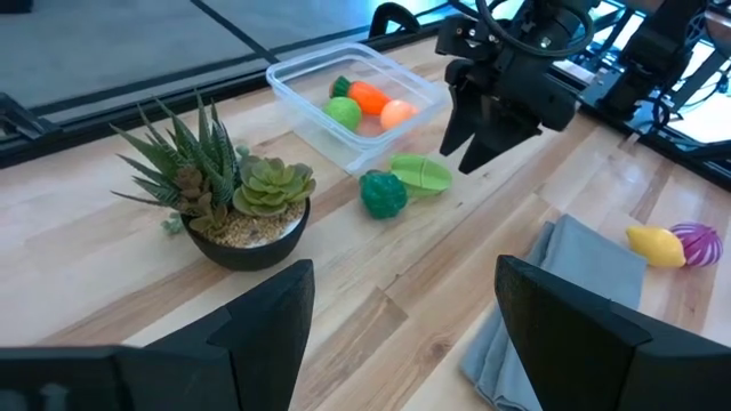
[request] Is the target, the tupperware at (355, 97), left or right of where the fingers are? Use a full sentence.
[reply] With respect to the fingers, the tupperware at (355, 97) is located on the left.
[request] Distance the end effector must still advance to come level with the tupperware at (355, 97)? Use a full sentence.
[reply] The approach-axis offset between the TCP and the tupperware at (355, 97) is 417mm.
